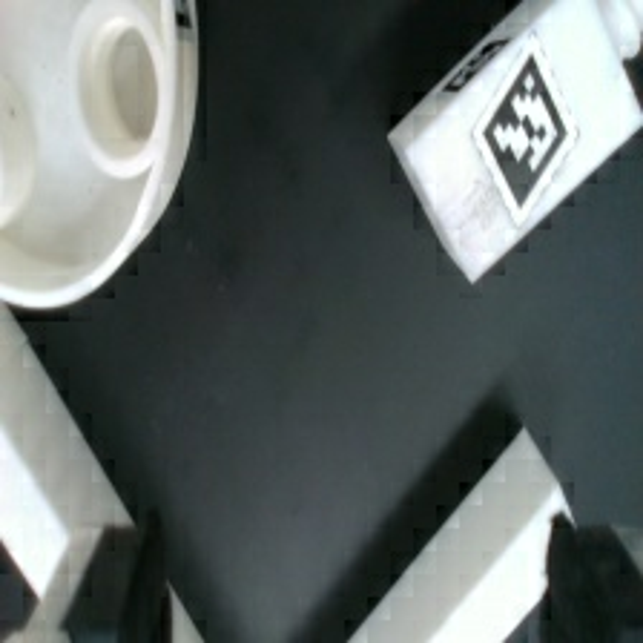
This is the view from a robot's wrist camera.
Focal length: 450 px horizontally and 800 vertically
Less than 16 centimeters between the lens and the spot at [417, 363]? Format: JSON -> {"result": false}
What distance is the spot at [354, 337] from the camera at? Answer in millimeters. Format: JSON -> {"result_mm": 194}
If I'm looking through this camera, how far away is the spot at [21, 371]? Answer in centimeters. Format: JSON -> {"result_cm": 17.9}
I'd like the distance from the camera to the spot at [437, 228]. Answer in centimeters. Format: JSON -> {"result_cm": 16.8}
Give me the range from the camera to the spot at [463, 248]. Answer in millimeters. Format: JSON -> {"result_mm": 153}
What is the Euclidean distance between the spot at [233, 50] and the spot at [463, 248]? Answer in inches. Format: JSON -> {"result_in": 3.7}
